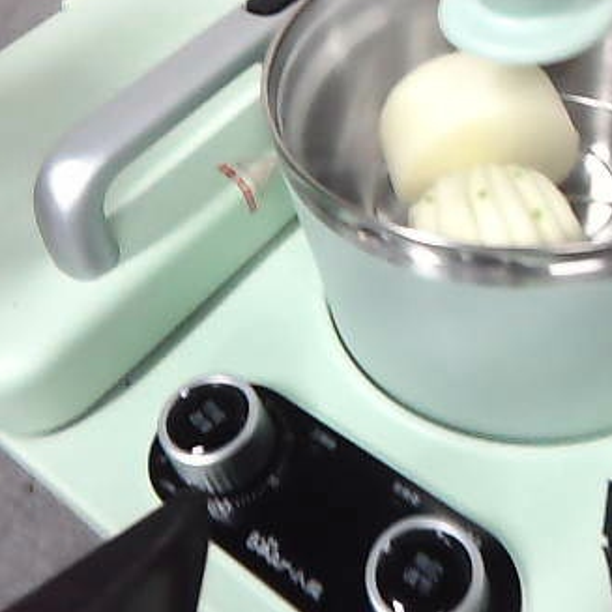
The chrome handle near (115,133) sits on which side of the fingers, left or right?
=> Left.
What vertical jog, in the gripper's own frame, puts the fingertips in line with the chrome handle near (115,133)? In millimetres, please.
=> 25 mm up.
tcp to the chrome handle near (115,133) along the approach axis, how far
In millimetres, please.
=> Roughly 177 mm.
